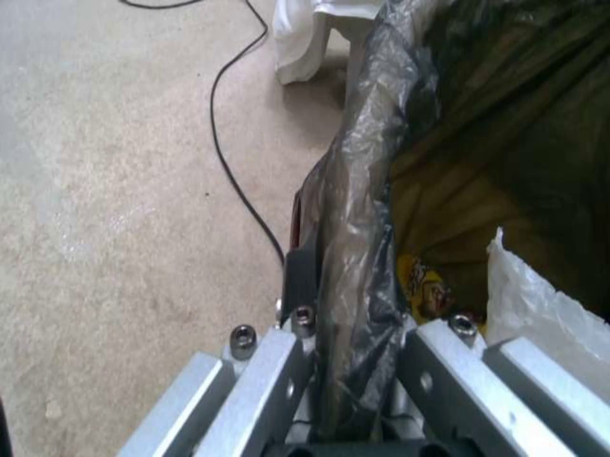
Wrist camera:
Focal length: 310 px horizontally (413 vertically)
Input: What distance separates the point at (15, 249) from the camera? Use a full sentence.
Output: The point at (15, 249) appears at a camera distance of 17.3in.
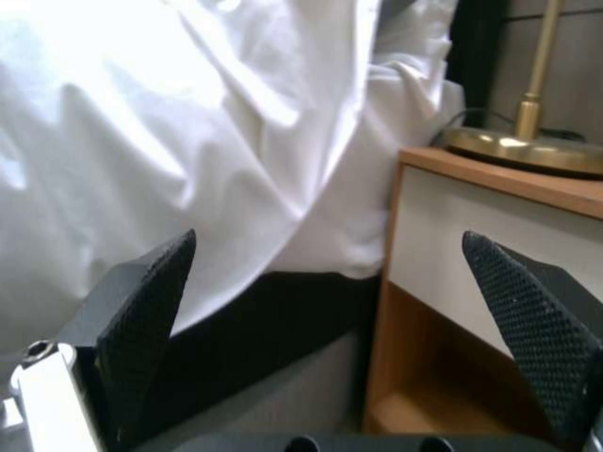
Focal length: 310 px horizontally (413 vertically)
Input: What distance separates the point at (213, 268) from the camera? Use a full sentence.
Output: The point at (213, 268) appears at a camera distance of 10.8in.
